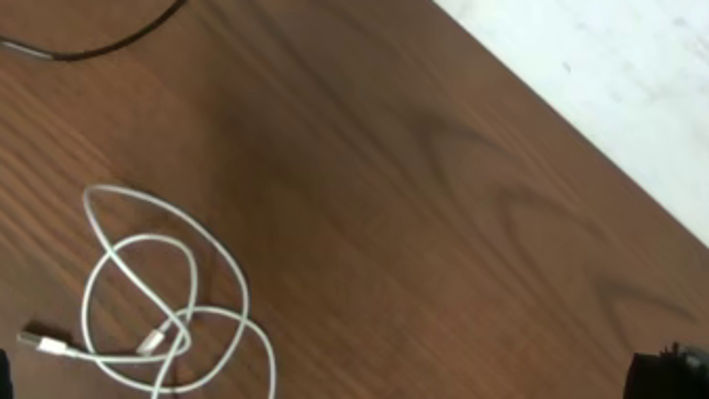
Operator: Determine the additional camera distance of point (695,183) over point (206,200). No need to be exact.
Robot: 12 centimetres
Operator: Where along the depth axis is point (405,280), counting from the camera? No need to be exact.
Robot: 49 centimetres
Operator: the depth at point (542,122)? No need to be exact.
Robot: 58 centimetres
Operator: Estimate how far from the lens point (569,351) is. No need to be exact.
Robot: 53 centimetres
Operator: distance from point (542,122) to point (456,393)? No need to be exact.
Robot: 23 centimetres
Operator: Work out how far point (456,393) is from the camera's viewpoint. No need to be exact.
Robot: 49 centimetres
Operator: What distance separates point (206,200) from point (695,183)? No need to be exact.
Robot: 40 centimetres
